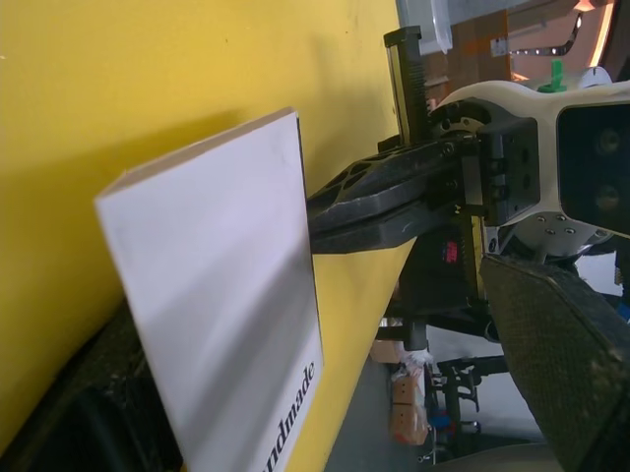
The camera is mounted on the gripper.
Seen from the camera, pixel x=286, y=210 lies further off than pixel x=218, y=320 by about 2.4 cm.
The segment joining pixel x=176, y=373 and pixel x=567, y=356 has a length of 6.4 cm.
From the viewpoint, pixel x=600, y=101 is farther than pixel x=532, y=369 by approximately 4.5 cm.
The depth at pixel x=176, y=373 is 5.9 cm.
